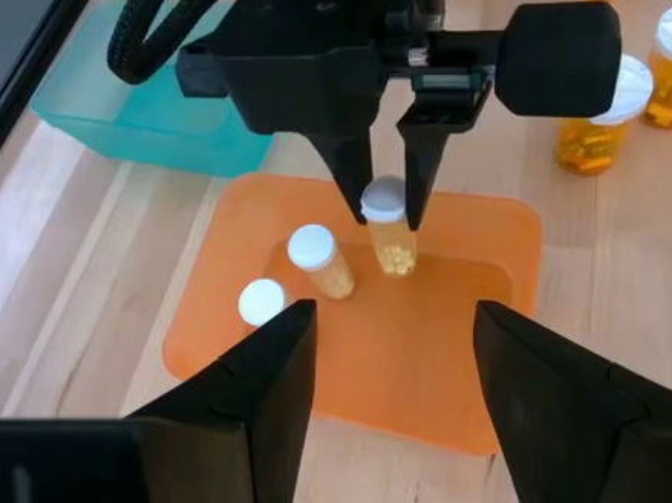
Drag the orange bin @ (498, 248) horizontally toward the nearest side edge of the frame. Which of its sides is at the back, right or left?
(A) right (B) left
B
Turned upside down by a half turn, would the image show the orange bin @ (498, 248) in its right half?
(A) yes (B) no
B
